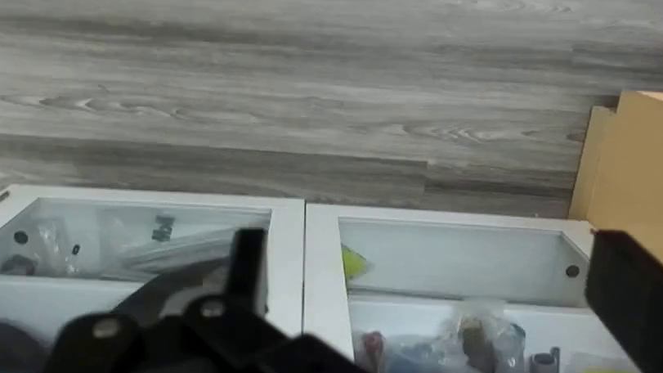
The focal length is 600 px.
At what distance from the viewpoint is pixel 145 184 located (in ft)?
4.449

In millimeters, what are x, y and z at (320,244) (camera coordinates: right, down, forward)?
(-20, 105, 1090)

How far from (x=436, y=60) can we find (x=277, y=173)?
1.400ft

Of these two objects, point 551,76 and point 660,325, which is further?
point 551,76

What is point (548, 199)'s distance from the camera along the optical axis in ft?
4.606

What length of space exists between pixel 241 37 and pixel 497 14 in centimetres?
53.3

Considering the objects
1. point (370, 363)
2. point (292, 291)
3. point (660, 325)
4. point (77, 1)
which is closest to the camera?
point (660, 325)

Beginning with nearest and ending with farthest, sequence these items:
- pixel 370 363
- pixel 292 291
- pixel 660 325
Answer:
pixel 660 325, pixel 292 291, pixel 370 363

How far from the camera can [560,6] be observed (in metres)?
1.253

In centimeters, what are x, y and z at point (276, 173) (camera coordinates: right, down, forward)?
(-12.5, -3.0, 135.8)

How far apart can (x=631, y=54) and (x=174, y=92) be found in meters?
0.978

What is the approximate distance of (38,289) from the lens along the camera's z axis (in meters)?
0.955

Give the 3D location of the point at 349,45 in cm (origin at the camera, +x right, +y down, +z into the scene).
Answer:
(3.7, -29.7, 126.5)

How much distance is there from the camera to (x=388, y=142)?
134.2 centimetres

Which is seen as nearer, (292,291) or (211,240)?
(292,291)

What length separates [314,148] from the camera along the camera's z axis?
1.340 m

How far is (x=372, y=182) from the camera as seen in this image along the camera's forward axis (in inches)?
54.10

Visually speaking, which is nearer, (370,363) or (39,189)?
(370,363)

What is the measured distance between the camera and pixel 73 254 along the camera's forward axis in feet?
4.142

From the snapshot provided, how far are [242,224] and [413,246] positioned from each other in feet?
1.210

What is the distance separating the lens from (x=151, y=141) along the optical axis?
4.335 ft

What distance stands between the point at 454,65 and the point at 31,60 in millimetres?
894

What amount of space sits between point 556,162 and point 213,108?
777 millimetres
